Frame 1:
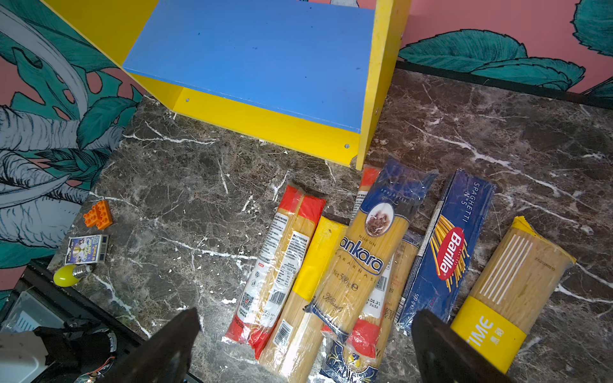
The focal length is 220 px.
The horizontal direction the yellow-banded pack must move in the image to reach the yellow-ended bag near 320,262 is left.
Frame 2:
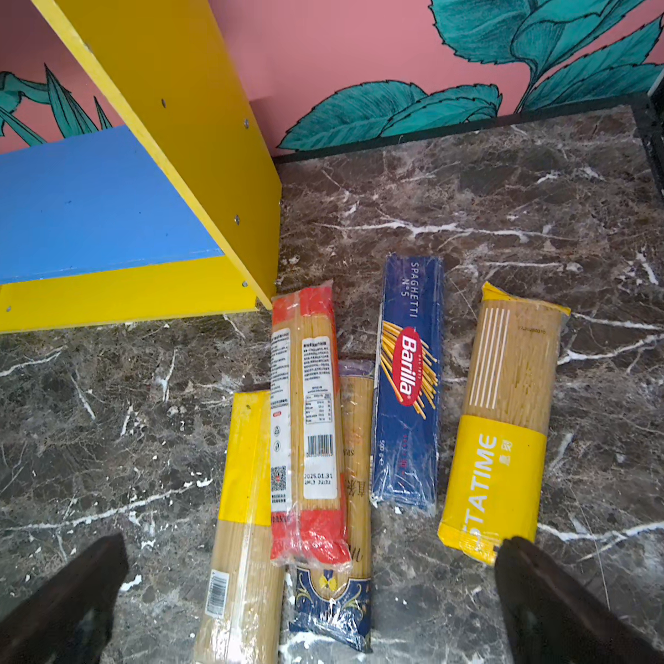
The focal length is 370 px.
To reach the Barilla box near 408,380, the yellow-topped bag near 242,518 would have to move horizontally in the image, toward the right.
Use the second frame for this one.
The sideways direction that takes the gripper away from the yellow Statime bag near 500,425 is left.
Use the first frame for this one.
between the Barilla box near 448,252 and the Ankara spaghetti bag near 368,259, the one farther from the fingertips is the Barilla box.
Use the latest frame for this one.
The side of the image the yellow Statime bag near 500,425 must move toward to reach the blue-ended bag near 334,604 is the left.
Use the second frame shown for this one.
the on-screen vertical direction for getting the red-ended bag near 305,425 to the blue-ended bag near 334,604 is down
